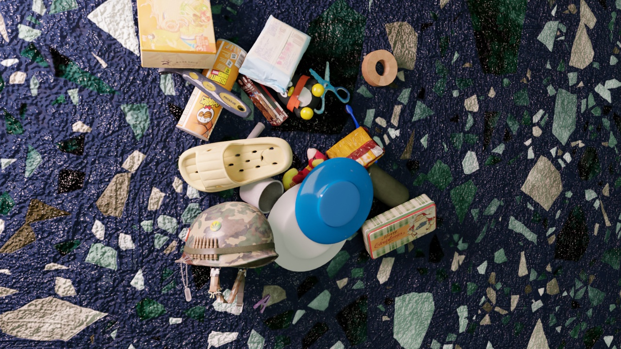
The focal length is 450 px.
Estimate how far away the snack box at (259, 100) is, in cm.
105.0
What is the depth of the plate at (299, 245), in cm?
110.0
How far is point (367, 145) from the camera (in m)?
1.18
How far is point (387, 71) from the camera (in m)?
1.17
